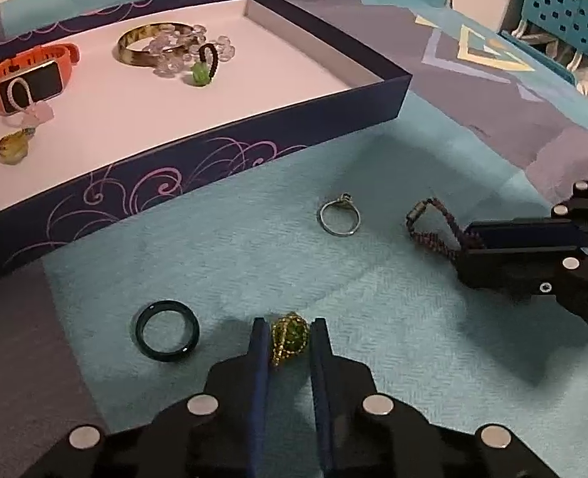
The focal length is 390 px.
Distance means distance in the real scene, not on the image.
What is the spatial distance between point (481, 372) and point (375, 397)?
2.97 inches

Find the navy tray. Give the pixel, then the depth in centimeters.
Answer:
(133, 200), 14.7 centimeters

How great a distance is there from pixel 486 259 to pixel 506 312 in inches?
1.13

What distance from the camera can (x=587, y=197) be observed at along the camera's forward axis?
0.146 m

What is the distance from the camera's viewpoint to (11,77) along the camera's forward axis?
0.544 feet

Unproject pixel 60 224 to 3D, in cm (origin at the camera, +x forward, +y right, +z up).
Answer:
(12.9, -9.0, 0.5)

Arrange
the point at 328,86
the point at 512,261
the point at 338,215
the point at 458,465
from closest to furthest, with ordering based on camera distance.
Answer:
the point at 458,465 < the point at 512,261 < the point at 338,215 < the point at 328,86

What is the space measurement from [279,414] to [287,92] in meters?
0.185

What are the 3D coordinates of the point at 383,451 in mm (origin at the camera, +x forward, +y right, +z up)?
(69, 18, -43)

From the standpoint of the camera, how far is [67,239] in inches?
5.39

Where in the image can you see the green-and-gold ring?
(287, 335)

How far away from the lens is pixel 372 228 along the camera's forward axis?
16.8cm

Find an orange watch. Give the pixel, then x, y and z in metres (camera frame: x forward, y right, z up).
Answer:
(30, 78), at (0.175, -0.156, 0.095)

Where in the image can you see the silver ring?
(338,217)

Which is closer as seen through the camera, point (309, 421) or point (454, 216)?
point (309, 421)

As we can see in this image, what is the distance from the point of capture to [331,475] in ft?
0.217

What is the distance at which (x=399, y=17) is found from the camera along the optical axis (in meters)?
0.369

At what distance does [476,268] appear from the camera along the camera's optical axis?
148mm

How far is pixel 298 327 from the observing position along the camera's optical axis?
12.9 cm

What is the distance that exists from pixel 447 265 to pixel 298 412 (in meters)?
0.092

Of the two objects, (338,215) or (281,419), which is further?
(338,215)
